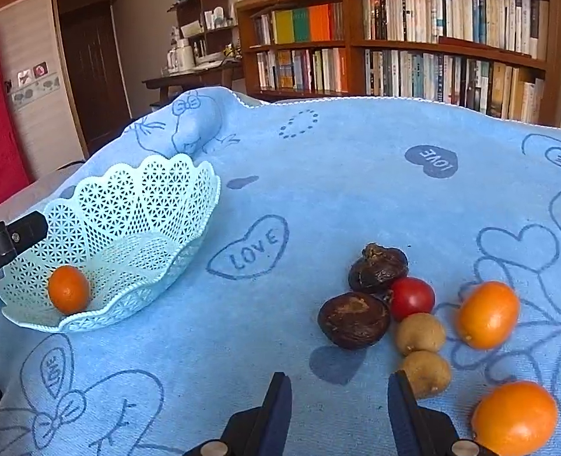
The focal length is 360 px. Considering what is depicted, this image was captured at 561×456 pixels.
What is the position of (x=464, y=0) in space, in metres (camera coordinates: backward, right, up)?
(-0.940, 0.571, 0.821)

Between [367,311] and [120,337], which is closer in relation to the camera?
[367,311]

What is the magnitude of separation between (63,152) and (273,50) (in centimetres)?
249.2

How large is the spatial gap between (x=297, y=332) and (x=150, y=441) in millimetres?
114

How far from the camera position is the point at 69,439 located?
6.64 inches

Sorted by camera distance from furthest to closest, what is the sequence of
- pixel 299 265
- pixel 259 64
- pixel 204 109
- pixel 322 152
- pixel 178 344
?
pixel 259 64, pixel 204 109, pixel 322 152, pixel 299 265, pixel 178 344

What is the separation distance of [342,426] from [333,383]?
0.027 meters

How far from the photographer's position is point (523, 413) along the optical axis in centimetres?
11.5

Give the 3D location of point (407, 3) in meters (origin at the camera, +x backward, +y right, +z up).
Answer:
(-1.119, 0.429, 0.882)

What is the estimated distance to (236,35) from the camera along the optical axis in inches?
92.01

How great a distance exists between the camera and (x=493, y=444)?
0.379ft

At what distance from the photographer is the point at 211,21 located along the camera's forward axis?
2210 millimetres

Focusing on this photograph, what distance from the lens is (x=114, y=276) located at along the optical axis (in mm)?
298

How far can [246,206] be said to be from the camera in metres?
0.348

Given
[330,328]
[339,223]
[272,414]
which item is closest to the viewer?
[272,414]

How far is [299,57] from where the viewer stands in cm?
170.6

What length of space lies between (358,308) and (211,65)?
2.049 m

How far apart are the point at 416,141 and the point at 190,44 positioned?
100.38 inches

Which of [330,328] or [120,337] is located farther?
[120,337]

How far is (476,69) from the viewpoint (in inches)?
40.50

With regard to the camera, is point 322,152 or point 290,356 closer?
point 290,356

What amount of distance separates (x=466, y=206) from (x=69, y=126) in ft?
12.374

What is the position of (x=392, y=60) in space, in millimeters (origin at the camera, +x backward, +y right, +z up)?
(-1297, 415, 693)
